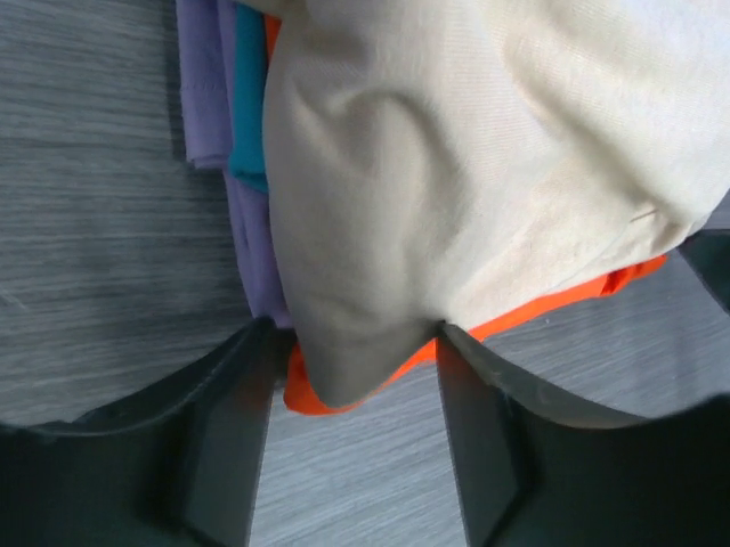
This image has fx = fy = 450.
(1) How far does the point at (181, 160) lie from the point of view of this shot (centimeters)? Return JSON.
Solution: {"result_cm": 14.3}
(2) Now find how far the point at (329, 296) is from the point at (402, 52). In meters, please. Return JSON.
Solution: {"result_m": 0.060}
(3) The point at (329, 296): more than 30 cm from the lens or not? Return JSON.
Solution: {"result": false}
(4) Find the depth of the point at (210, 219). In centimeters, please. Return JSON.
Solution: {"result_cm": 14.9}
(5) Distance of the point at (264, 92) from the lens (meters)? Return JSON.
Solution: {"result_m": 0.113}
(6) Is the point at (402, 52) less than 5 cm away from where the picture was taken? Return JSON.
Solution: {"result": false}
